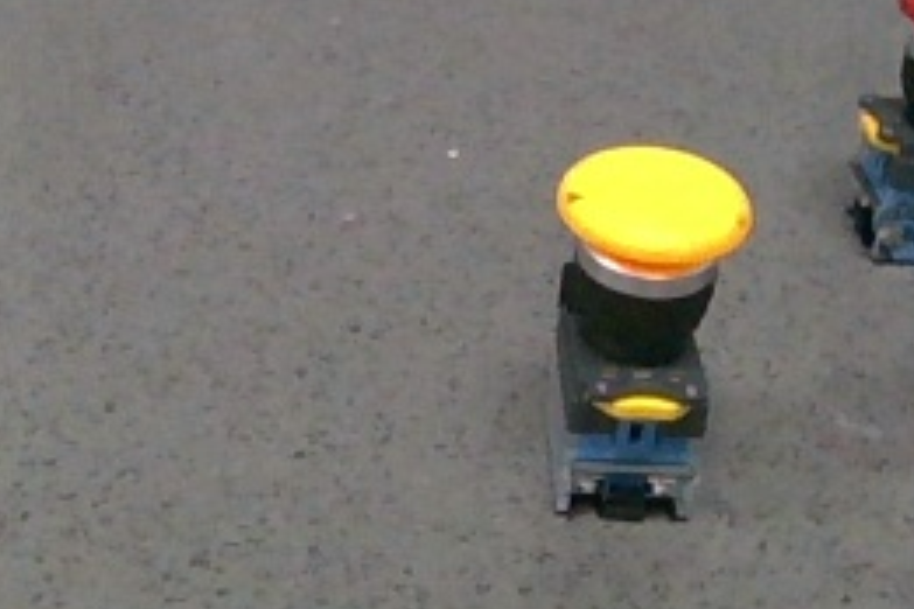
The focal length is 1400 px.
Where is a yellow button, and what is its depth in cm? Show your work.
Location: (646, 208)
Edges: (558, 208), (751, 208)
Apparent span = 751 - 558 = 193 px
Physical span: about 3.8 cm
Depth = focal length * physical span / apparent span = 1400 * 3.8 / 193 = 27.6 cm
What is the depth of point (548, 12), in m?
0.534
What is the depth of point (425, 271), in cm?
38.3
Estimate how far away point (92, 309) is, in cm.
36.6
